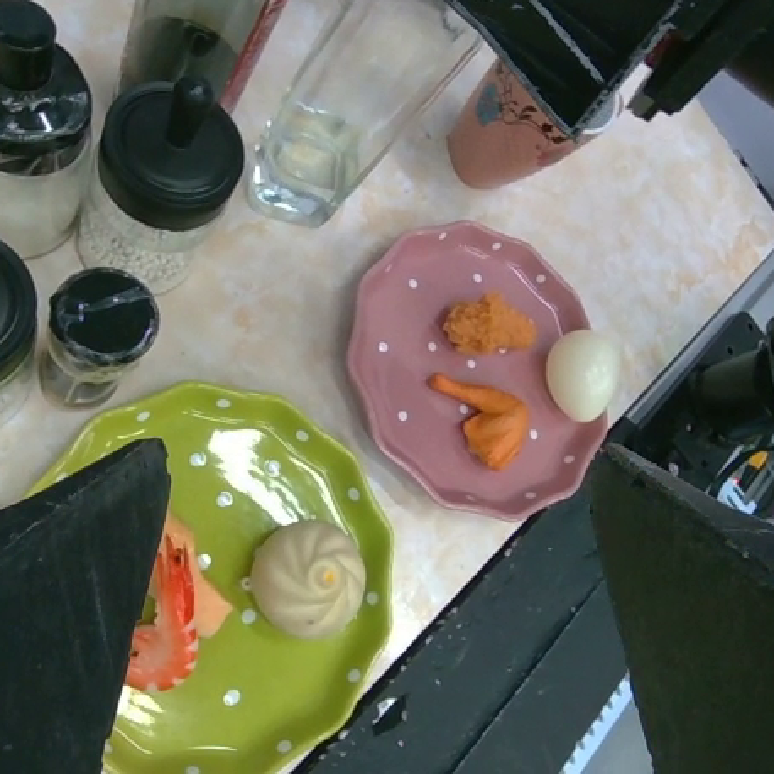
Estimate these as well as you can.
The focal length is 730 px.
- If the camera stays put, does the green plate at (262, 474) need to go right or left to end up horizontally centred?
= right
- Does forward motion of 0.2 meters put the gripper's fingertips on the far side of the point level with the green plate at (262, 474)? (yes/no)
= Yes
